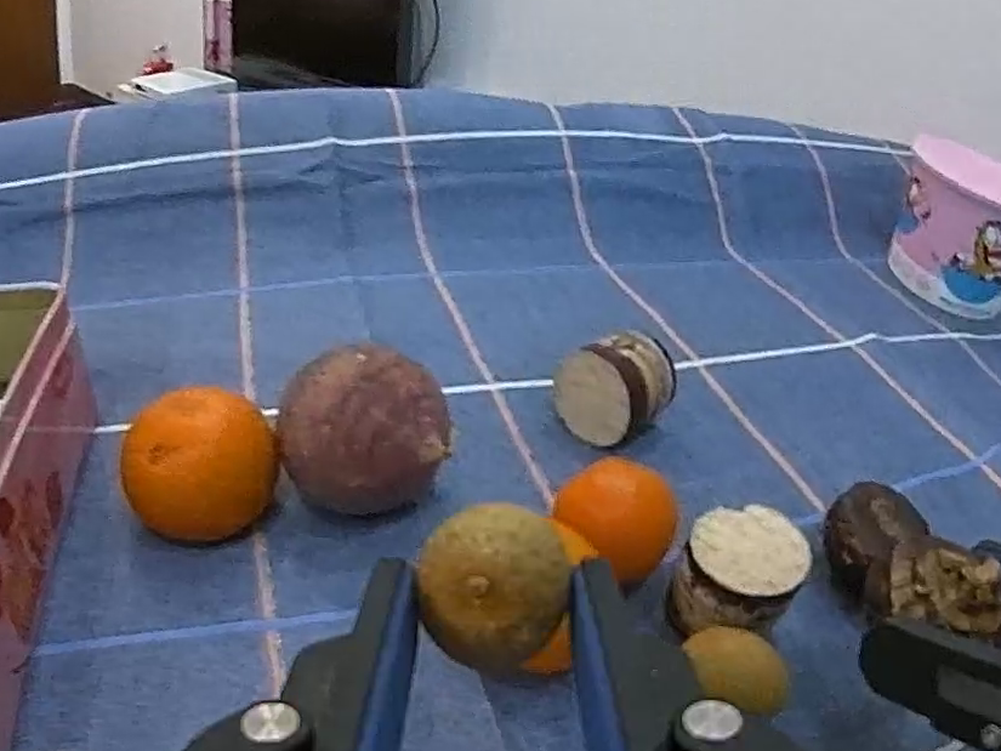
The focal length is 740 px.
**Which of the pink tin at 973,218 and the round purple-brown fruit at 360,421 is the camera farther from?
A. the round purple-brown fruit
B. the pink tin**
B

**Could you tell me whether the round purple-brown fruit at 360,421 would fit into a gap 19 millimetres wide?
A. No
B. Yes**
A

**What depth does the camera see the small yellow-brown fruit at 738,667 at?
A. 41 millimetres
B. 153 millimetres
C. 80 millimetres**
B

